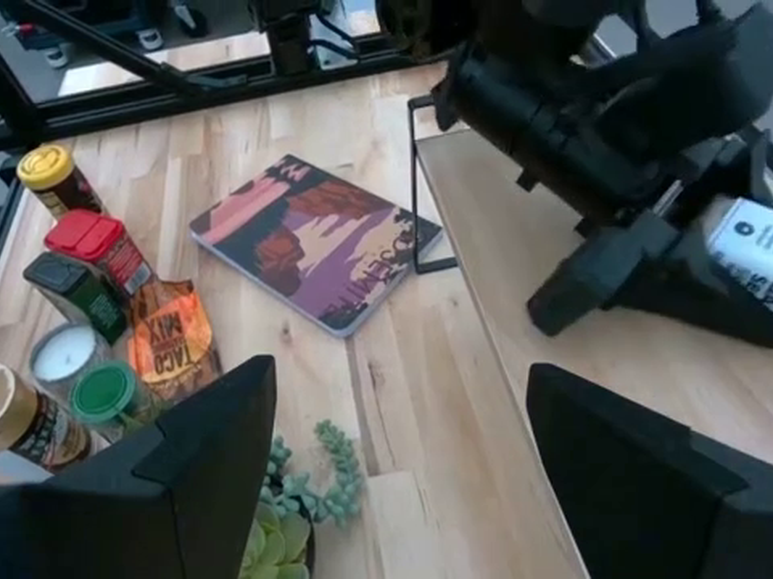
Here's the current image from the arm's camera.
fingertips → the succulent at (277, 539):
0.222 metres
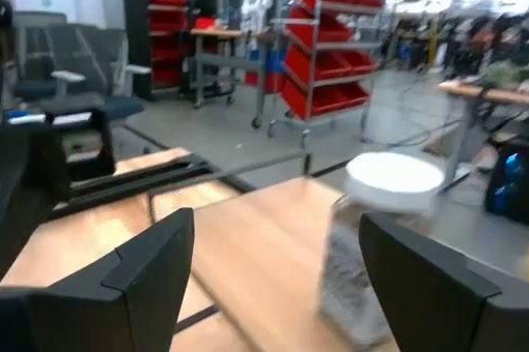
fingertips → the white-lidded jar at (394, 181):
0.082 metres
